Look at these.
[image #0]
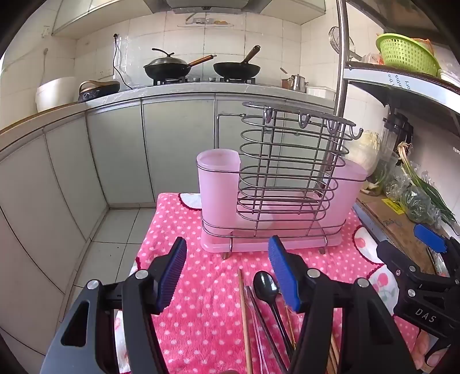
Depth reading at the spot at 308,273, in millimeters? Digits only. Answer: 71
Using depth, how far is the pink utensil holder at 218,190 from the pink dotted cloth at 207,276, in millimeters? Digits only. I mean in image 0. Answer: 140
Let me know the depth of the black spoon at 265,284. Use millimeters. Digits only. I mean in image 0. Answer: 236
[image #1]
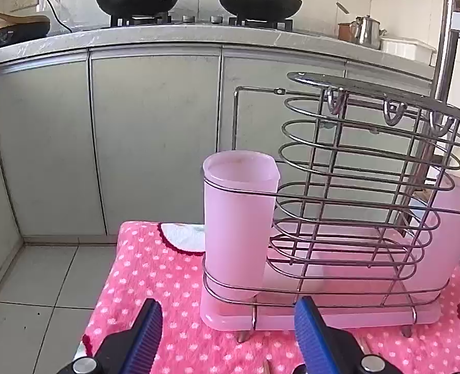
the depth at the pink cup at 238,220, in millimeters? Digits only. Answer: 241
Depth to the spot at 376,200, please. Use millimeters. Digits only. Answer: 1159
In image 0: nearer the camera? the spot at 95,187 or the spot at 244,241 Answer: spot at 244,241
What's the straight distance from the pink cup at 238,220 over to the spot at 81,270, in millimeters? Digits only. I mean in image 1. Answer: 982
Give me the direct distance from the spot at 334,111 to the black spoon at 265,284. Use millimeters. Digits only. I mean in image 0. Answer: 580
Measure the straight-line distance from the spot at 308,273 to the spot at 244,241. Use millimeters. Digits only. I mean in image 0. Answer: 214
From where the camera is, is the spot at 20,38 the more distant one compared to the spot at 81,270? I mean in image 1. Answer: No
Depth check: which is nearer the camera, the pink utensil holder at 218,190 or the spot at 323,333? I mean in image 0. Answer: spot at 323,333
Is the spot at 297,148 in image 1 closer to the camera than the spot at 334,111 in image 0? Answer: No
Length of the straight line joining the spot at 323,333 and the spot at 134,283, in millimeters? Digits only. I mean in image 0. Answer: 79
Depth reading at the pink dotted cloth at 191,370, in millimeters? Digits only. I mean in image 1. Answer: 250
